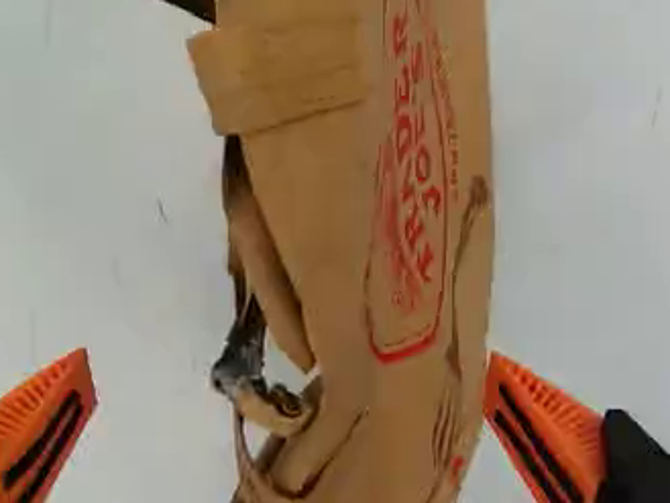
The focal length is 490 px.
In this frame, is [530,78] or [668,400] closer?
[530,78]

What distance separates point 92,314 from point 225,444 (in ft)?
0.63

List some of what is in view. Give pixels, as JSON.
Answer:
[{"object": "bag", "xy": [373, 220]}]

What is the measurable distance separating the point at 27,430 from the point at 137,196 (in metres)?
0.32

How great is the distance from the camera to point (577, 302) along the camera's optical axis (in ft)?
1.50

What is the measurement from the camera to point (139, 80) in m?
0.38

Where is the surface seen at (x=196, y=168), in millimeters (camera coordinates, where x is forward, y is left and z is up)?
(404, 118, 70)

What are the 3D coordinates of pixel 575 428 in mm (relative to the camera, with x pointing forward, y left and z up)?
(139, -66, -49)

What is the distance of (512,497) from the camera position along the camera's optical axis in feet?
1.71

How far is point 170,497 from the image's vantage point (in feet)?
1.69

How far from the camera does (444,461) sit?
0.832ft

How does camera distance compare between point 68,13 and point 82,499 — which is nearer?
point 68,13

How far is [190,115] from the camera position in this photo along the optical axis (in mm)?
392

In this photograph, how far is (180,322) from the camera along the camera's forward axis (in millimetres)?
449

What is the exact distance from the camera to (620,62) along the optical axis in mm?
394

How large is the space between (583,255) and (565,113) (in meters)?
0.12

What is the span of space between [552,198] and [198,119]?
303mm

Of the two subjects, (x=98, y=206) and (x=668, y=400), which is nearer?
(x=98, y=206)
